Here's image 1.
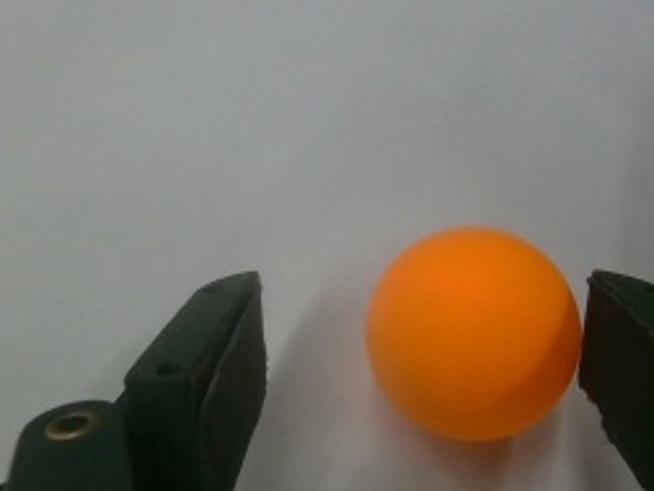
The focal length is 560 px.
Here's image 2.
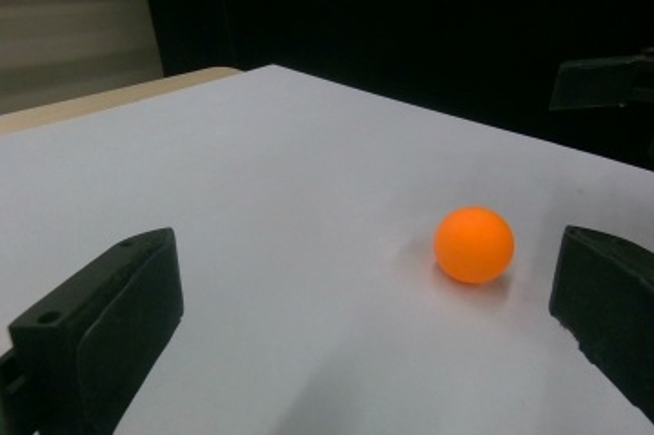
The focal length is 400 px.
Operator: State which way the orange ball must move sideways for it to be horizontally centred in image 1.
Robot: left
